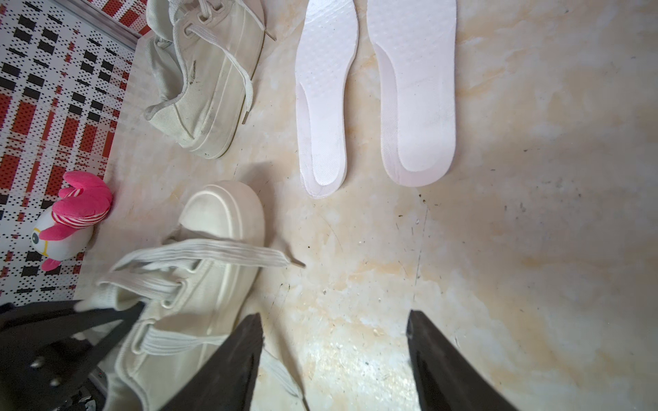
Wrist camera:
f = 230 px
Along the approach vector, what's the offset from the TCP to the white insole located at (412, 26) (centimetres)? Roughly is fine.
21
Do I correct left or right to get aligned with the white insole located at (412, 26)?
right
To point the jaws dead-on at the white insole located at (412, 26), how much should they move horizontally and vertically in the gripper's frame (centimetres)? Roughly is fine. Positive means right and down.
8, -13
